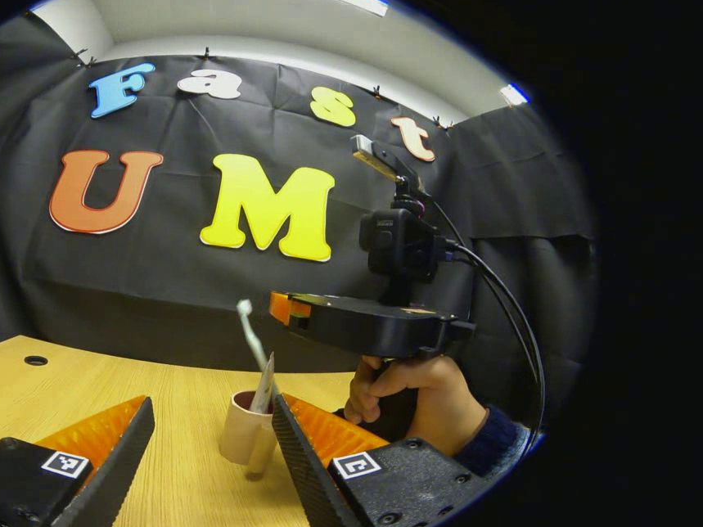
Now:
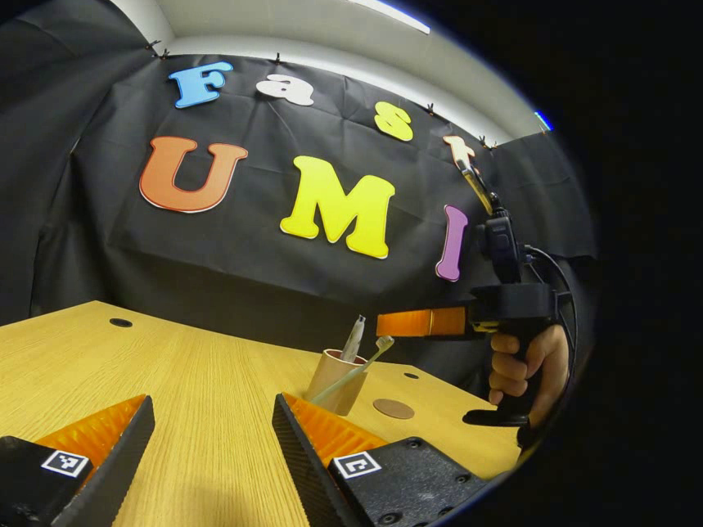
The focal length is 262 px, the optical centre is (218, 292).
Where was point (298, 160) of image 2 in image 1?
[218, 160]
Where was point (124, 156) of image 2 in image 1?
[36, 177]
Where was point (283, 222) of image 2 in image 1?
[204, 233]
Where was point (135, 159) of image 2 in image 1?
[47, 180]
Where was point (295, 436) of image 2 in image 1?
on the gripper
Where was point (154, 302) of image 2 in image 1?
[74, 334]
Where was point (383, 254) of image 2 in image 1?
[324, 255]
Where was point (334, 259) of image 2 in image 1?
[265, 268]
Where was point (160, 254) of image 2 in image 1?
[73, 281]
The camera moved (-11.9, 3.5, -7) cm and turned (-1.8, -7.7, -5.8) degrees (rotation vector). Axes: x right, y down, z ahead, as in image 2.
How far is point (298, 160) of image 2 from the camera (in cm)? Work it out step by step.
Same point in image 1: (218, 160)
Lens distortion: too large to triangulate
Estimated depth ≈ 68.9 cm
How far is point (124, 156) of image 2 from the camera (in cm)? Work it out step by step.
Same point in image 1: (36, 177)
Lens distortion: too large to triangulate
Estimated depth ≈ 66.7 cm
